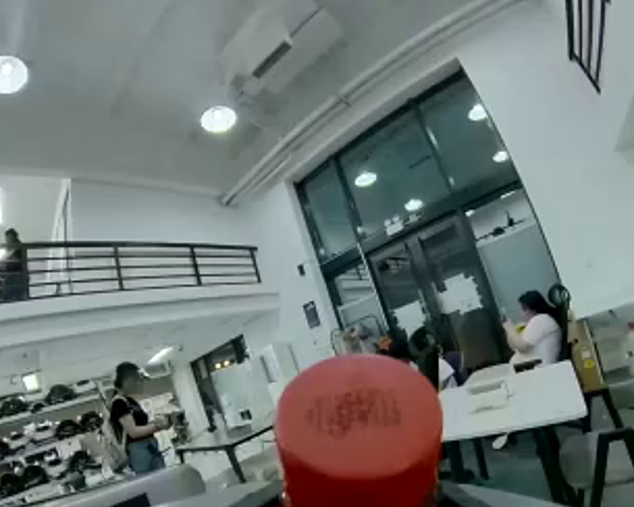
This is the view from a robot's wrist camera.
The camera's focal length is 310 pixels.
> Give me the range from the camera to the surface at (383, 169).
505.7 cm.
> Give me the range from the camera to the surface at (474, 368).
371.4 cm.
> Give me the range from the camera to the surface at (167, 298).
434.3 cm.
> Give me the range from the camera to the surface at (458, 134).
426.9 cm.
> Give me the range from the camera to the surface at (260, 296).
564.9 cm.
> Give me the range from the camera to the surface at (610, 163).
270.1 cm.
